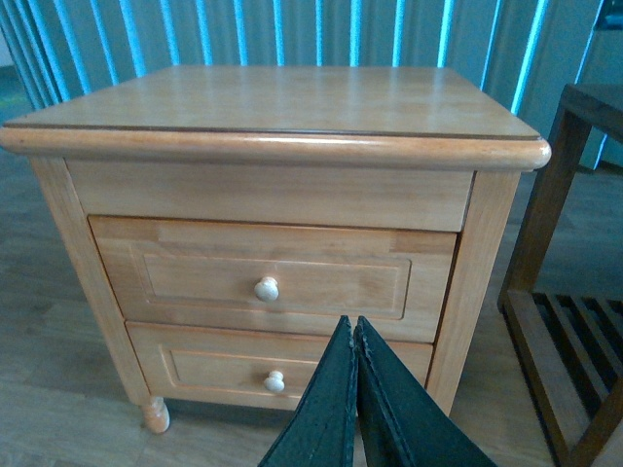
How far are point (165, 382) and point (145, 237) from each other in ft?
0.804

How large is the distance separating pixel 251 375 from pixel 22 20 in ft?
5.708

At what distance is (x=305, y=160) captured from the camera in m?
0.323

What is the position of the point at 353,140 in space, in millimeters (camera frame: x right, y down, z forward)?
(34, -79, 313)

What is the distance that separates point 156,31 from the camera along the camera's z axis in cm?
155.1

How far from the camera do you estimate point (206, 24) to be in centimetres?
151.6

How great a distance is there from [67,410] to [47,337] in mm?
227

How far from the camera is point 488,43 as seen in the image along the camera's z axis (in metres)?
1.410

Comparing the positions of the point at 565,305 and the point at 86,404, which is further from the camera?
the point at 565,305

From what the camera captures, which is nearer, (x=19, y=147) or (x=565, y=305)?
(x=19, y=147)

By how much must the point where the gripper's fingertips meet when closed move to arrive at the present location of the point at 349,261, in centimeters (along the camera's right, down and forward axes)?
(3.0, 0.0, 28.8)

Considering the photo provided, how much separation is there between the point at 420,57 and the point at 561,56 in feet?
1.591

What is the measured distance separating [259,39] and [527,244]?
1.272m

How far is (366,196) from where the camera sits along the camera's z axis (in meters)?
0.346

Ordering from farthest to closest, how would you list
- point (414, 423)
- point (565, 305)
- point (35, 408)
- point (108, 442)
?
1. point (565, 305)
2. point (35, 408)
3. point (108, 442)
4. point (414, 423)

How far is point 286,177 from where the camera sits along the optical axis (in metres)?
0.342

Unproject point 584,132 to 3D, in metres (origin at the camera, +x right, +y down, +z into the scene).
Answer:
(0.451, -0.175, 0.635)

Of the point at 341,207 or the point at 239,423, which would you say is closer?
the point at 341,207

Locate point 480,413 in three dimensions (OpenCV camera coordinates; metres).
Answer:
(0.281, 0.292, 0.641)

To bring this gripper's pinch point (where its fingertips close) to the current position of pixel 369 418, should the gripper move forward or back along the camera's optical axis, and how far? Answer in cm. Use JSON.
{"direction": "back", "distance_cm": 2.9}

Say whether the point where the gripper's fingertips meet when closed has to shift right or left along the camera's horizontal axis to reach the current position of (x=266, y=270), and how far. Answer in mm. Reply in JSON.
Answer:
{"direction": "left", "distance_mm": 56}

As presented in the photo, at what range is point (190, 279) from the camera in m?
0.424

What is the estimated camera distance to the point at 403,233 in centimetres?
36.6

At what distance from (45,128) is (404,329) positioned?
1.326ft

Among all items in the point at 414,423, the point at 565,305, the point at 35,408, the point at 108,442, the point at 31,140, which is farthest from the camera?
the point at 565,305

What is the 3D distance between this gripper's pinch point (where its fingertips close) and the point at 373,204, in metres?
0.260

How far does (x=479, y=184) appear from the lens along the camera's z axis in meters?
0.329
